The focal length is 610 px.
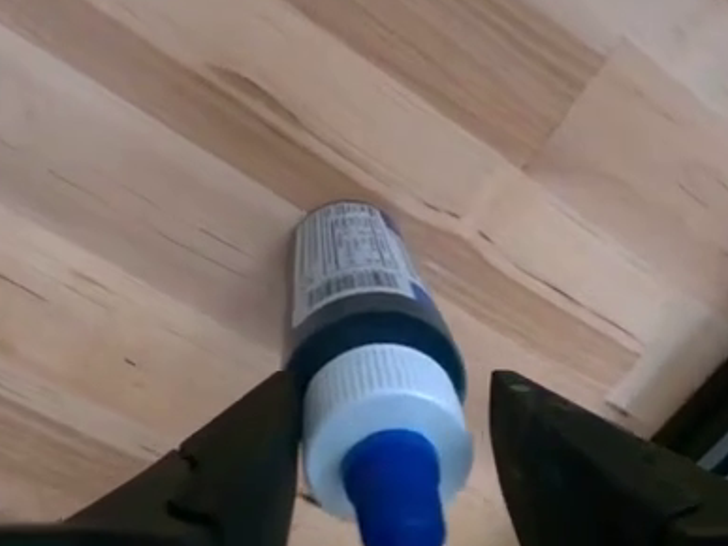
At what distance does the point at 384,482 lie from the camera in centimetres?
8.0

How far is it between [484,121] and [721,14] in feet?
0.22

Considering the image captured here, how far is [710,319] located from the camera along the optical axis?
19.8 centimetres

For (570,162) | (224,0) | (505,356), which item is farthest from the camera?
(505,356)

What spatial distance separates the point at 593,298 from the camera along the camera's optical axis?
19.1 centimetres

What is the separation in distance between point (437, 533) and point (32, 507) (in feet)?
0.59

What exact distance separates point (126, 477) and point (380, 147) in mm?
137

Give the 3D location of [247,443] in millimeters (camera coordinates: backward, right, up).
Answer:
(-75, -15, -21)

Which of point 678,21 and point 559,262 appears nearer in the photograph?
point 678,21

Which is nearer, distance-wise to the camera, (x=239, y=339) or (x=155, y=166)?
(x=155, y=166)

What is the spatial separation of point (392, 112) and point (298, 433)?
99 millimetres

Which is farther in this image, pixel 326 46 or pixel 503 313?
pixel 503 313

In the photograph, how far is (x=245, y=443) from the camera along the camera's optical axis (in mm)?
75

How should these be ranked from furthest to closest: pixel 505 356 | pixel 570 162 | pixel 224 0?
pixel 505 356, pixel 570 162, pixel 224 0

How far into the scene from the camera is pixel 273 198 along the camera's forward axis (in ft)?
0.56

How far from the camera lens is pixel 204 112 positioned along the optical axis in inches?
6.34

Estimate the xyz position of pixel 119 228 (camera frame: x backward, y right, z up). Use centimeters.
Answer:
(-17.0, -6.9, 1.2)

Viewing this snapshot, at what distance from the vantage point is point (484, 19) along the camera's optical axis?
15.9cm

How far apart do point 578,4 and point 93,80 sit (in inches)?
4.97

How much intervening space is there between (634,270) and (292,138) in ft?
0.36

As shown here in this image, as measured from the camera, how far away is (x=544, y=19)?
0.16 meters

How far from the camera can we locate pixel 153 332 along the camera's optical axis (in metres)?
0.18

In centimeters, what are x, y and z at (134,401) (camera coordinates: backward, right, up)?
(-19.0, -7.3, -4.1)
